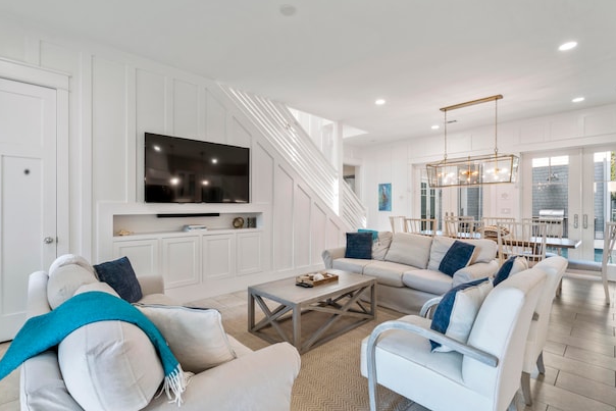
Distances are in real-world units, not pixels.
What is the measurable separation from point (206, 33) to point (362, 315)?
3385 millimetres

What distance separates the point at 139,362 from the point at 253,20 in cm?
291

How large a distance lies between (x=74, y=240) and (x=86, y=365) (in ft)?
9.43

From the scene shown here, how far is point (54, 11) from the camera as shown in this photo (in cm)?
267

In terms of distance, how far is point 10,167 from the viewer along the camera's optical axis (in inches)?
110

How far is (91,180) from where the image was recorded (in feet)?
10.6

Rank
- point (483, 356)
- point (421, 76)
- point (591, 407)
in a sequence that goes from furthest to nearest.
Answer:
point (421, 76) → point (591, 407) → point (483, 356)

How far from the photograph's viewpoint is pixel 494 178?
15.9 feet

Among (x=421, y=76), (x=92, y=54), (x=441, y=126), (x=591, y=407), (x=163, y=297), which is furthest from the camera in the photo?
(x=441, y=126)

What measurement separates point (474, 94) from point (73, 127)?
17.3 feet

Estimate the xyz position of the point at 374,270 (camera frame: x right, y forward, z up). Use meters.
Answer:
(0.84, 3.88, -0.82)

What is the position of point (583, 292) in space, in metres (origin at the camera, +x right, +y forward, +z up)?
(3.92, 4.46, -1.23)

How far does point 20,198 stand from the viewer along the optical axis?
2854 mm

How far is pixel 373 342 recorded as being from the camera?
179 cm

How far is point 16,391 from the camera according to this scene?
209 cm

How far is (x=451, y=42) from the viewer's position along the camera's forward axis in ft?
10.5

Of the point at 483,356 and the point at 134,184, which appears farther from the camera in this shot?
the point at 134,184

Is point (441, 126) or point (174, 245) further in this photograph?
point (441, 126)

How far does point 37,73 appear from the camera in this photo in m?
2.89

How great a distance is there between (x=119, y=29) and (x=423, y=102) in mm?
4290

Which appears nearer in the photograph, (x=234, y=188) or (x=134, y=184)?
(x=134, y=184)

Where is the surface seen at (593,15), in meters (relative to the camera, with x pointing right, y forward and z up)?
(2.53, 2.78, 1.69)

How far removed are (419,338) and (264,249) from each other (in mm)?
3235
